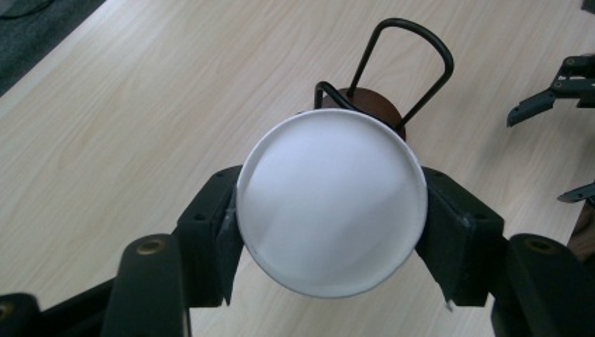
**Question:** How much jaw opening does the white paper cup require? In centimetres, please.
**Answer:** 5.2

